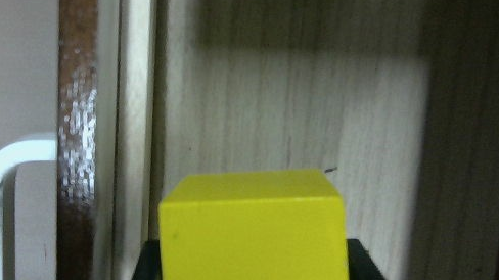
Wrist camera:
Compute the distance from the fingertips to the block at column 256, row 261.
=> Approximately 3.7 centimetres.
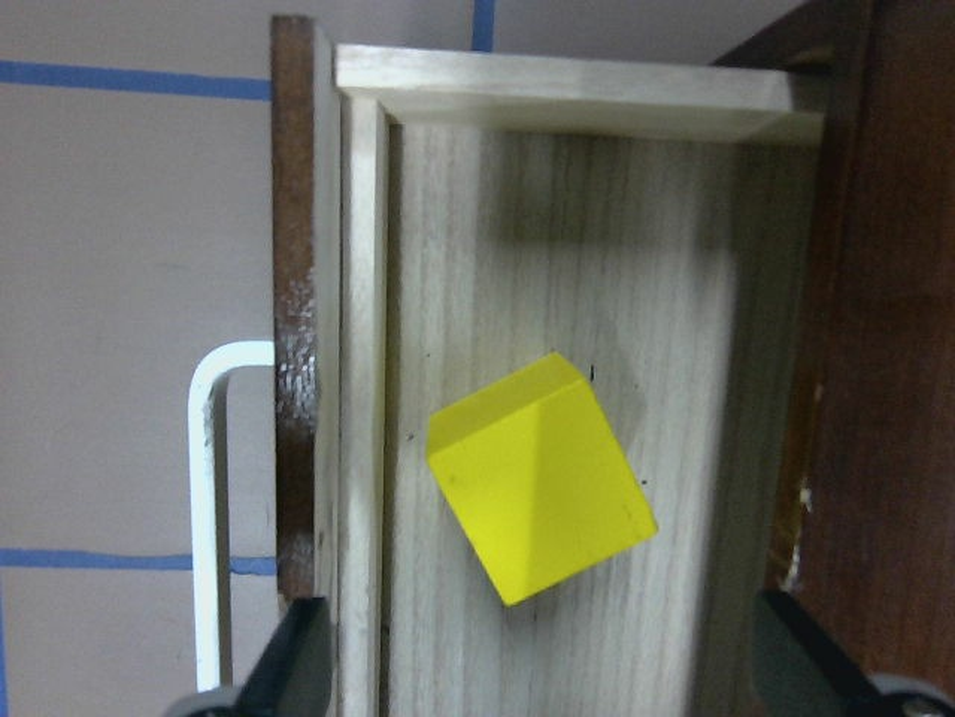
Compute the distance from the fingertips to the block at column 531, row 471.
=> Approximately 4.8 centimetres.
